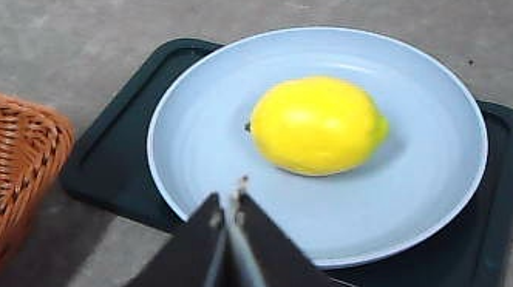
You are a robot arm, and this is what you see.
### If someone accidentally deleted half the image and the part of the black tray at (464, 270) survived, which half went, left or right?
left

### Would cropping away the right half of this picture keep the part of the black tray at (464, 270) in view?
no

